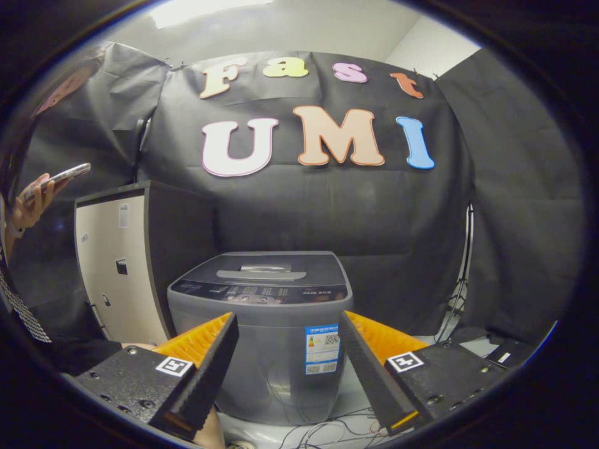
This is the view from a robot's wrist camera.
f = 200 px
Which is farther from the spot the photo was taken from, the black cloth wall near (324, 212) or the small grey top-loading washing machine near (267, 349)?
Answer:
The black cloth wall, by depth.
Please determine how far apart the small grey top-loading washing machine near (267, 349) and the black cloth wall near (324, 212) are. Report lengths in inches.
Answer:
I'd say 21.8 in.
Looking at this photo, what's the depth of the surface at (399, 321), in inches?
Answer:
That's 29.6 in.
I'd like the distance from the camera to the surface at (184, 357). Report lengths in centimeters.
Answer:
Around 7.5 cm.
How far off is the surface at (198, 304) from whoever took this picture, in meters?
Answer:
0.305 m or so.
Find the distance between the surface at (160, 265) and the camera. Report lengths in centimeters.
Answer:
Close to 35.9 cm.
